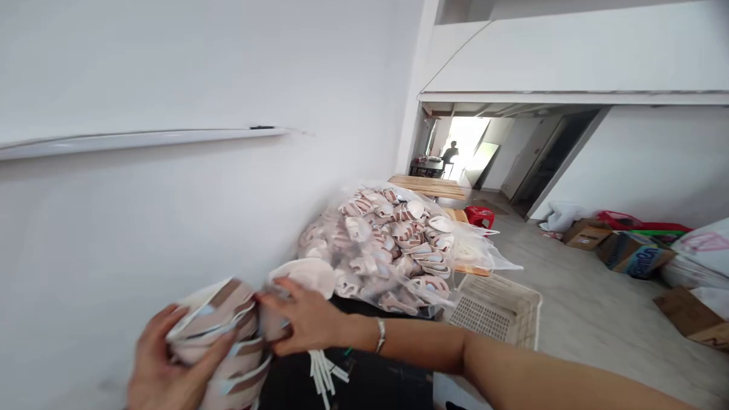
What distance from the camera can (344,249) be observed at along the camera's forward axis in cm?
67.5

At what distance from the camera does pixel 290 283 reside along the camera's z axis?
1.033 feet

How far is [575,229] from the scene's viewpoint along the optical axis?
97.70 inches

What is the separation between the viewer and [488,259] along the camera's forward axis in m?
0.804

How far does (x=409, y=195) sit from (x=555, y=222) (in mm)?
3189

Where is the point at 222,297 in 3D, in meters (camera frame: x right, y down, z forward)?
(-0.193, 0.167, 0.261)

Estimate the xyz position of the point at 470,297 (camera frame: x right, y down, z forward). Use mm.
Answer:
(830, 967, 1438)

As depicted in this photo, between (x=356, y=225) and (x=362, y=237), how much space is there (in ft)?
0.189

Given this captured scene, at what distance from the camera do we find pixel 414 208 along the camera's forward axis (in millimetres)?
957

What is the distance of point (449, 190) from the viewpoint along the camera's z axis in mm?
1921

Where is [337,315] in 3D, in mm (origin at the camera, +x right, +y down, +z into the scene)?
(-43, 235, 298)

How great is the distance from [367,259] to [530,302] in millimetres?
1509

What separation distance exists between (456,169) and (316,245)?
8.105 m

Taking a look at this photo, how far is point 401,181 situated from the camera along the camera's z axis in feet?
7.246

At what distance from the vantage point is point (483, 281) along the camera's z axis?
144.0cm

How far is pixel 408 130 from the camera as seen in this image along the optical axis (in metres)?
2.251

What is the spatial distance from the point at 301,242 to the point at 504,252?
2.853 m
